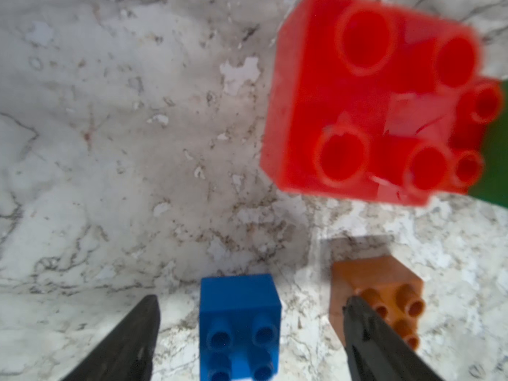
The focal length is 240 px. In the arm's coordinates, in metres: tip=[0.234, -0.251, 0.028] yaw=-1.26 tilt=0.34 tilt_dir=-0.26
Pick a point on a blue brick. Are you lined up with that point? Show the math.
Blue brick: at (238, 322)
Going straight down, the gripper lands at: (249, 305)
Offset right in the picture ≈ -0.005 m
Offset up in the picture ≈ -0.003 m
Picture right, in the arm's axes = (cos(yaw), sin(yaw)) = (cos(-1.26), sin(-1.26)) = (0.306, -0.952)
Picture up, in the arm's axes = (-sin(yaw), cos(yaw)) = (0.952, 0.306)
Move = offset right * picture right + offset up * picture up = -0.005 * (0.306, -0.952) + (-0.003) * (0.952, 0.306) = (-0.004, 0.004) m
New position = tip + move = (0.234, -0.251) + (-0.004, 0.004) = (0.230, -0.247) m
Distance to move = sqrt((-0.004)^2 + 0.004^2) = 0.006 m
Lined up (within 0.02 m)? 0.006 < 0.02, so yes
